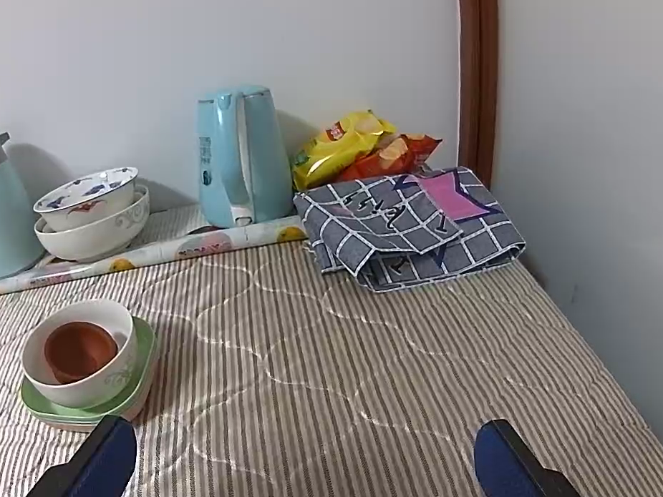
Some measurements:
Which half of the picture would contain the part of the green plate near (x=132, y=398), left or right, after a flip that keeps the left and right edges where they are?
Left
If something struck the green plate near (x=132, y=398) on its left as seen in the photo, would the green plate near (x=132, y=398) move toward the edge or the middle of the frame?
The middle
